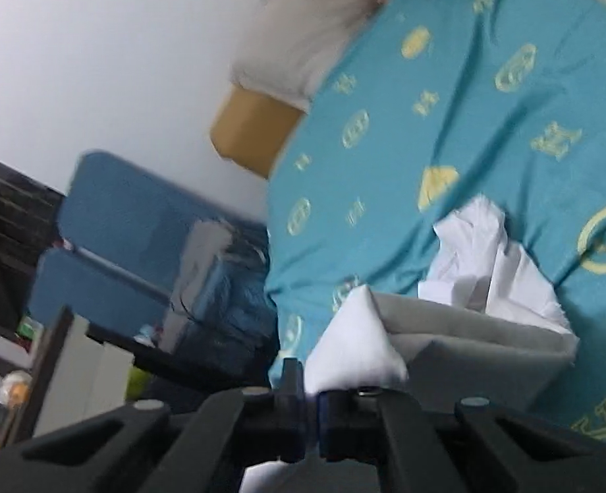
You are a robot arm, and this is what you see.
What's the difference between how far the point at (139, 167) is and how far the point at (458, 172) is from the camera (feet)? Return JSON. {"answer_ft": 3.3}
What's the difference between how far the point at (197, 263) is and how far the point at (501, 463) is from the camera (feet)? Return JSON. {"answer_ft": 4.5}
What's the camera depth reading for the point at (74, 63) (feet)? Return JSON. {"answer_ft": 4.4}
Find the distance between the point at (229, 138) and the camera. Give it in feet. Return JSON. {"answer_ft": 4.5}
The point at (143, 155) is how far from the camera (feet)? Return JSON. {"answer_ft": 5.0}
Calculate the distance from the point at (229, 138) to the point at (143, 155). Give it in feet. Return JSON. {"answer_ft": 1.1}
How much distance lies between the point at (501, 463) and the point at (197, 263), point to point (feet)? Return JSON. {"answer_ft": 4.6}
